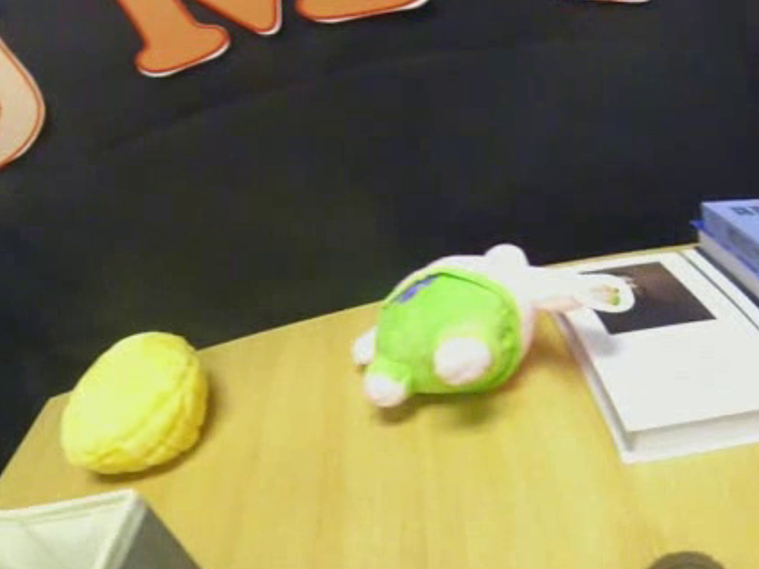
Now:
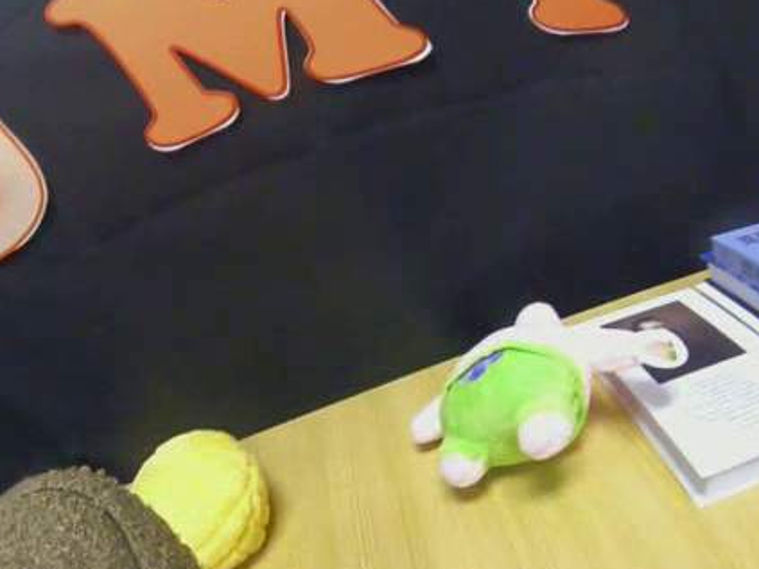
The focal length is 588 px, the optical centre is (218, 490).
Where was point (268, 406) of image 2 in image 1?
[236, 319]
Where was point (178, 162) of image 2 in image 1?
[167, 87]
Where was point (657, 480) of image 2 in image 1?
[589, 429]
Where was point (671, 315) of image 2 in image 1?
[646, 272]
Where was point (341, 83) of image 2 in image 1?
[332, 23]
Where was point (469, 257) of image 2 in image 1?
[450, 195]
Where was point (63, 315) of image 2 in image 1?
[52, 222]
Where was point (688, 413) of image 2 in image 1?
[631, 366]
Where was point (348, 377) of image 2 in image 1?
[319, 302]
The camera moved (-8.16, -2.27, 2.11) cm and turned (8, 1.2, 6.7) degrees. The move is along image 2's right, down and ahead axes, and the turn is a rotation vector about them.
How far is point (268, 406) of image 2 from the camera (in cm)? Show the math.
In image 1: (236, 319)
Lens distortion: too large to triangulate
Depth by eye ≈ 79.3 cm
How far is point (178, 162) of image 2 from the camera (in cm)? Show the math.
In image 1: (167, 87)
Lens distortion: too large to triangulate
Depth by eye ≈ 57.9 cm
